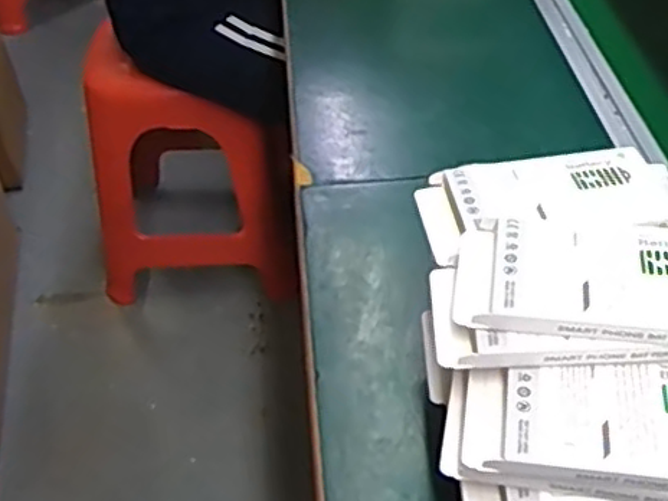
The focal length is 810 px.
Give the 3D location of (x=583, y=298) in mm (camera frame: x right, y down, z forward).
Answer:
(132, 25, 419)

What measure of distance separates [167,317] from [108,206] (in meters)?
0.225

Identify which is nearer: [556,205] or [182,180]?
[556,205]

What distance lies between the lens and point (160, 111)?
1.340 m

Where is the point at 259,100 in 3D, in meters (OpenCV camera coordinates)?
(-0.118, -0.243, 1.323)

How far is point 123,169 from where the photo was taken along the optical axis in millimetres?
1427

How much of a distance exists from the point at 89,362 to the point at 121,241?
0.220 metres

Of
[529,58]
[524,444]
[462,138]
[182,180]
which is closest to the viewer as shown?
[524,444]

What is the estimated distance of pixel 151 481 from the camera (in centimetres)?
128.0

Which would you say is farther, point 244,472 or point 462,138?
point 244,472

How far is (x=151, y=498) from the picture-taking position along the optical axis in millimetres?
1259

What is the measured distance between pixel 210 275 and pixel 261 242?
0.417 ft

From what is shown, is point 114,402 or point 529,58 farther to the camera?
point 114,402

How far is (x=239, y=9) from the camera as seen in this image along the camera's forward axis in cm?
117.6

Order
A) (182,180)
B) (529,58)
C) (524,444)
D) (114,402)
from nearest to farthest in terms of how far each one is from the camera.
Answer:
(524,444), (529,58), (114,402), (182,180)

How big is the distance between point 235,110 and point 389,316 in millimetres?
817

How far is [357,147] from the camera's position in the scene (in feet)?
2.451

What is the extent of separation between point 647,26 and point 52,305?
1133mm

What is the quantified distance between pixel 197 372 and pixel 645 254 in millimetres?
1094

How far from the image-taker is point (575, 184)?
507 millimetres

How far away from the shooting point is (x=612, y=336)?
16.19 inches

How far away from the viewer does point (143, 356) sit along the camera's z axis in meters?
1.463

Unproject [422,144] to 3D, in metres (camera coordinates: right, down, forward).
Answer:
(0.084, -0.099, 0.755)
